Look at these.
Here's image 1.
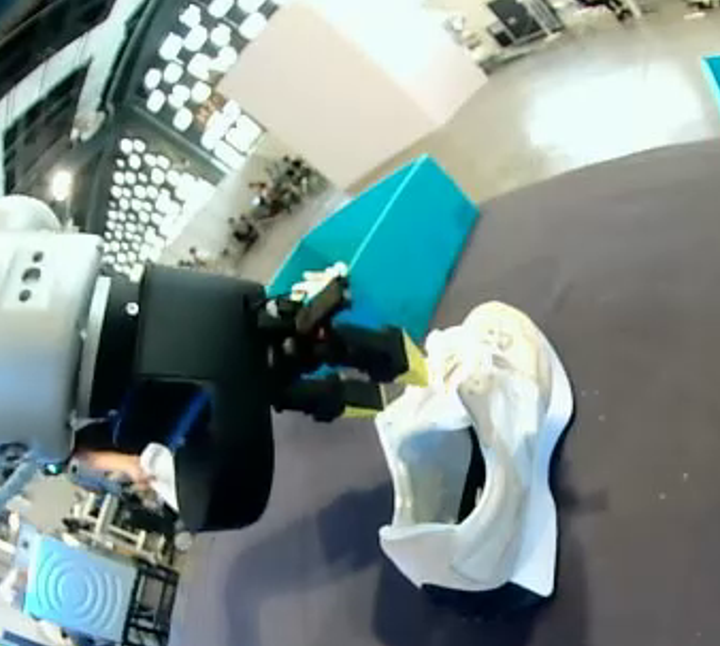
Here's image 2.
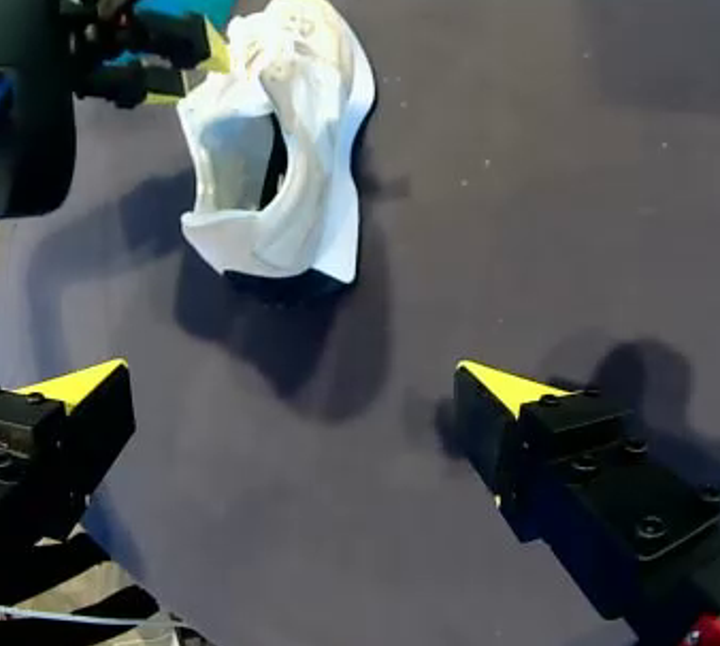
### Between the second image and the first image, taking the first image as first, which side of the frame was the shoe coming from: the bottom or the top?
The bottom.

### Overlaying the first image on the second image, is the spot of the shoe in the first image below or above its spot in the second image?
Below.

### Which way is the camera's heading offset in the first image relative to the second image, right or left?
Left.

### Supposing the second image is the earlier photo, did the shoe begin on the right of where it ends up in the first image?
No.

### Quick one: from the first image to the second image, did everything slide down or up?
Up.

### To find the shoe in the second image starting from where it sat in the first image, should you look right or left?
Left.

